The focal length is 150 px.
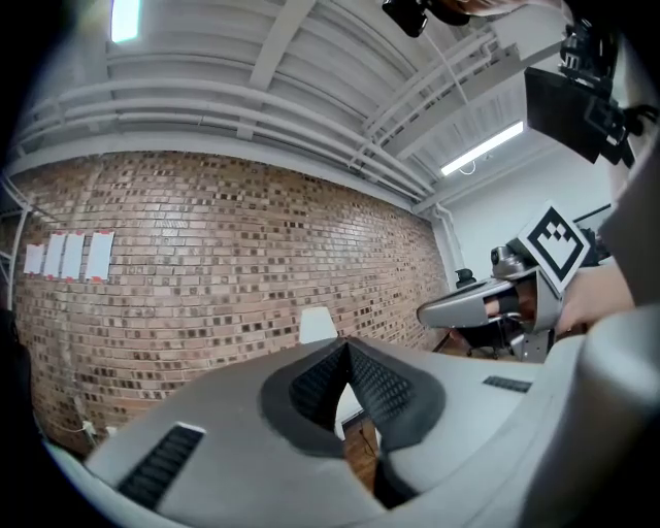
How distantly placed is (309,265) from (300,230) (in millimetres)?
292

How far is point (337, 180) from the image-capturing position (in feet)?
5.34

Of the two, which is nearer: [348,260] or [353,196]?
[348,260]

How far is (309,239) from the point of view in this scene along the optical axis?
1.23 m

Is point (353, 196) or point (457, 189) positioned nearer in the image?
point (353, 196)

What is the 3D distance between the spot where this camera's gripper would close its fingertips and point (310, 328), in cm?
73.1

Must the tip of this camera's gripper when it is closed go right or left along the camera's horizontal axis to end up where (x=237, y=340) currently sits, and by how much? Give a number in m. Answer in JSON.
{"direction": "left", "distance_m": 0.590}

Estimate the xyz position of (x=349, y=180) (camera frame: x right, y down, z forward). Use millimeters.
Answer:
(139, -952, 1745)

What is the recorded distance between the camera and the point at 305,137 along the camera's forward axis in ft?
4.57

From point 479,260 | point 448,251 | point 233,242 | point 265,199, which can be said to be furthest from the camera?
point 448,251

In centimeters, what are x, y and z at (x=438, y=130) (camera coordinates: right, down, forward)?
(113.8, -146.3, 125.5)

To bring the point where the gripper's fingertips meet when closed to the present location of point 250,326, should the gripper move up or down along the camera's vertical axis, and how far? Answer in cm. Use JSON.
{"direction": "down", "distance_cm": 34.6}

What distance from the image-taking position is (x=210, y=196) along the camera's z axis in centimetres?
85.2

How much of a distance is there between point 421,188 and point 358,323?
2.35m

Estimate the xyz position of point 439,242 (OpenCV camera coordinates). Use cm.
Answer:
(216.9, -37.0, 295.2)

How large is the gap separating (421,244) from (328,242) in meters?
1.86

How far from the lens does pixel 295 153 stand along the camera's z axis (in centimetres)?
138.8

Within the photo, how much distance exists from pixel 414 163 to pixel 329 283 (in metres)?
2.34

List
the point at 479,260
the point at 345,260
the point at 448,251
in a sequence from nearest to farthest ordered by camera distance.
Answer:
1. the point at 345,260
2. the point at 479,260
3. the point at 448,251

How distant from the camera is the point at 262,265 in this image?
38.07 inches

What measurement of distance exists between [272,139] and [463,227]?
3.23 metres

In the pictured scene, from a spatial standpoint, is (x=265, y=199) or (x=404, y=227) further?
(x=404, y=227)

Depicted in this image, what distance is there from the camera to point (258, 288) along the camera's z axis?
3.006 feet

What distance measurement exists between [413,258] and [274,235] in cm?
188.1

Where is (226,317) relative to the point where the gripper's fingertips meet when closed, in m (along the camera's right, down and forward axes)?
(-0.652, 0.277, 0.652)

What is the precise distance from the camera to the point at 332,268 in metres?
1.28

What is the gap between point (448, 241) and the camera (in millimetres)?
2832
